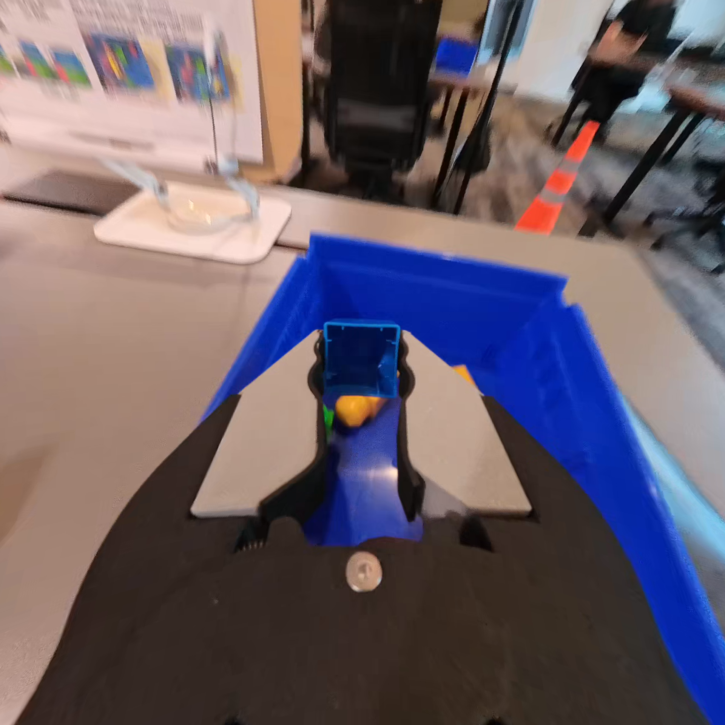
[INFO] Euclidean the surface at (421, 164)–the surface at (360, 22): 5.1 feet
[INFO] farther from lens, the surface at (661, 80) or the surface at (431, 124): the surface at (431, 124)
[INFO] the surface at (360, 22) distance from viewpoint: 4.3 feet
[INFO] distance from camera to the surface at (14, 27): 0.8 feet
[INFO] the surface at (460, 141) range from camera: 10.8 feet
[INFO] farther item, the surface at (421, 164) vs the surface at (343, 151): the surface at (421, 164)
